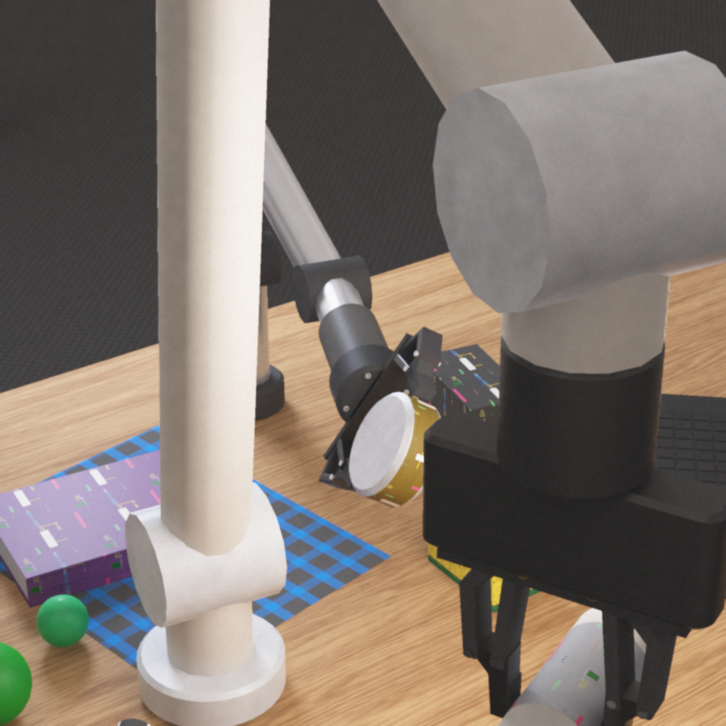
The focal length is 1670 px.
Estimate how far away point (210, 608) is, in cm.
126.0
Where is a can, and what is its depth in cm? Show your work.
Location: (391, 450)
Opposite edges: (379, 501), (405, 394)
Apparent size = √((405 − 379)² + (501 − 394)²) = 110 px
Real size ≈ 8.4 cm
Depth = focal length × real size / apparent size = 1670 × 8.4 / 110 = 127.5 cm
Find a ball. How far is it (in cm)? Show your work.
Location: (62, 621)
Opposite edges: (36, 620), (88, 620)
Apparent size = 88 − 36 = 52 px
Real size ≈ 4.2 cm
Depth = focal length × real size / apparent size = 1670 × 4.2 / 52 = 134.9 cm
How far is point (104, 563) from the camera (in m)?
1.453
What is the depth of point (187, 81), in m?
1.009
